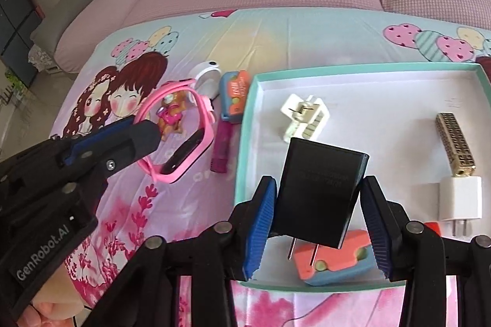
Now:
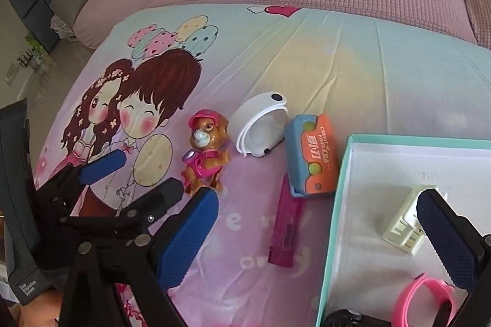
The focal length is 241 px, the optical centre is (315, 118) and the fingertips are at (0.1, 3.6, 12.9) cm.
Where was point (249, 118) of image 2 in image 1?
[194, 77]
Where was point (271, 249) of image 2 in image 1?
[211, 160]
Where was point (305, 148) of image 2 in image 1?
[229, 89]
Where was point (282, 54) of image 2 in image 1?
[221, 42]
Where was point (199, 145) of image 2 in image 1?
[167, 102]
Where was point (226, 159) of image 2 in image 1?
[183, 107]
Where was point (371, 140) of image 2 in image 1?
[272, 77]
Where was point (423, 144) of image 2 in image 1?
[308, 75]
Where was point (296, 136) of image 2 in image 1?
[224, 84]
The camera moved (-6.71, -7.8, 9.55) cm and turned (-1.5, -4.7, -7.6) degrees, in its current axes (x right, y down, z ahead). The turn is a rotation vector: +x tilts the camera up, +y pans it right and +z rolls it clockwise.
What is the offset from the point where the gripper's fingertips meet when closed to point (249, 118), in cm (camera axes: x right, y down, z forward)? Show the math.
In image 1: (194, 77)
Lens distortion: too large to triangulate
Depth by eye ≈ 18.7 cm
Right of the camera ≈ -5.3 cm
Down from the camera ≈ -0.1 cm
Offset = (right, down, depth) - fingertips = (-5.3, -0.1, 18.7) - (0.1, 3.6, 12.9) = (-5.4, -3.7, 5.8) cm
Would closing now pinch that exact spot? no
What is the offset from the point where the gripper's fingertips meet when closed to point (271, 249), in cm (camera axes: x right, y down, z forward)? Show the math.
In image 1: (211, 160)
Lens distortion: too large to triangulate
Depth by eye ≈ 17.1 cm
Right of the camera ≈ -3.6 cm
Down from the camera ≈ 10.5 cm
Offset = (right, down, depth) - fingertips = (-3.6, 10.5, 17.1) - (0.1, 3.6, 12.9) = (-3.7, 6.9, 4.2) cm
Would closing now pinch that exact spot? no
